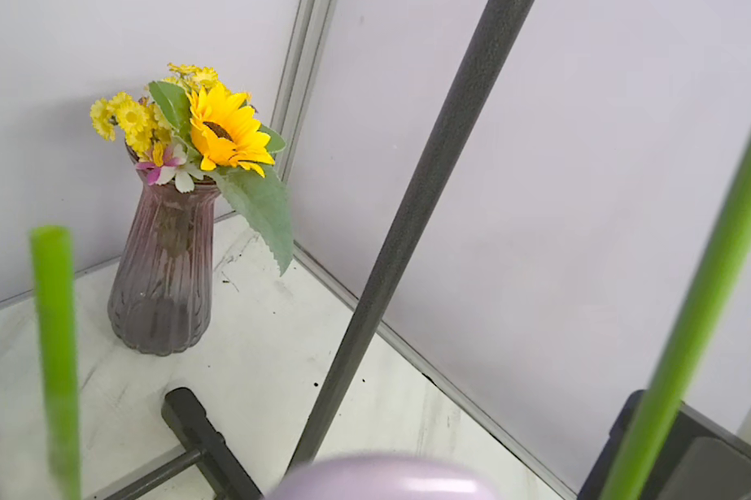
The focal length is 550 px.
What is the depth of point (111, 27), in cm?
49.5
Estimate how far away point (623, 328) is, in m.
0.59
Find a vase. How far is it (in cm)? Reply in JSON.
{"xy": [157, 310], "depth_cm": 54.8}
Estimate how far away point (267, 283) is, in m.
0.71
